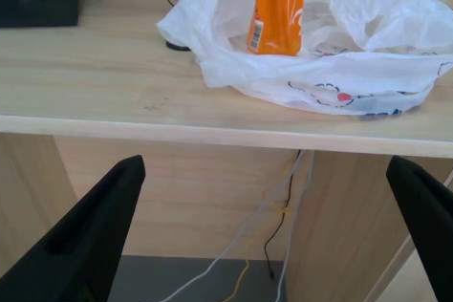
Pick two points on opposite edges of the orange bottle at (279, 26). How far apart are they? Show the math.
Physical size ~ 5.7 cm
Edges: (251, 26), (300, 27)
Size in pixels = sqrt((300 - 251)**2 + (27 - 26)**2) = 49 px
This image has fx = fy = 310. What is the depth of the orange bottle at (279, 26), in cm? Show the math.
Depth = focal length * physical size / size in pixels = 310 * 5.7 / 49 = 36.1 cm
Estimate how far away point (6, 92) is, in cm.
30.3
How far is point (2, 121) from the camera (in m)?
0.275
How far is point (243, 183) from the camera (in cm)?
94.5
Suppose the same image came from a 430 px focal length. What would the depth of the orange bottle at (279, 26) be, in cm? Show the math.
Depth = focal length * physical size / size in pixels = 430 * 5.7 / 49 = 50.0 cm
